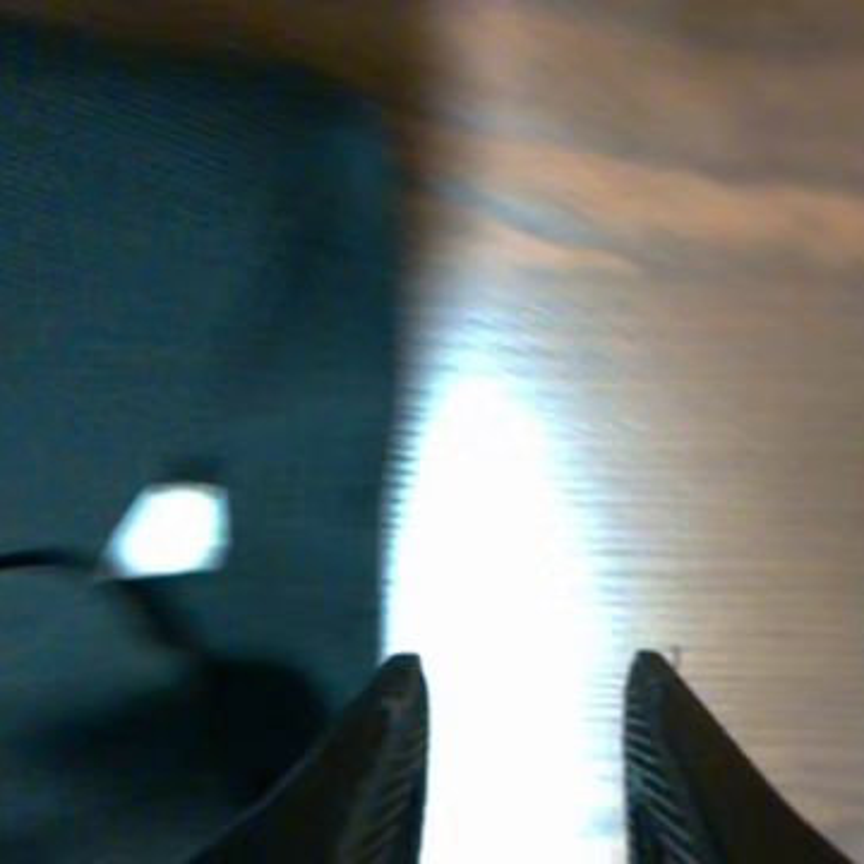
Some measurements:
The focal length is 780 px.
the dark fabric seen at 85,217 left-right relation to gripper: Left
end effector approach distance the dark fabric seen at 85,217: 3.5 inches
vertical TCP jog to the dark fabric seen at 85,217 in wrist frame: 1.8 inches up
